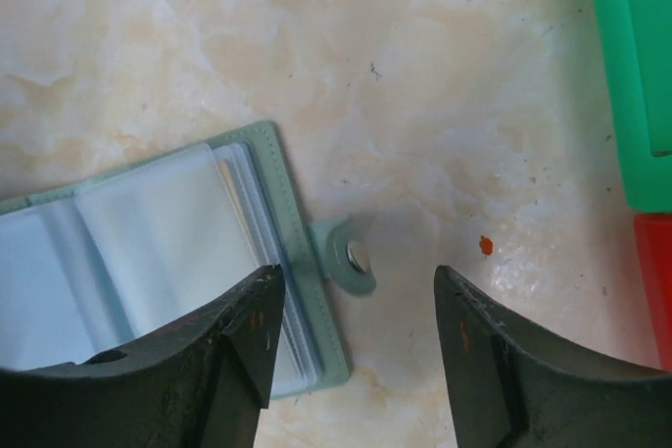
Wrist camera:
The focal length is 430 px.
Prompt: How far should I advance the hand so its fingertips are level with the grey-green square card holder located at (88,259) (inches)?
Response: 0.4 in

Prompt: Is the gripper pointing at the grey-green square card holder tightly enough, meaning within 2 in?
Response: no

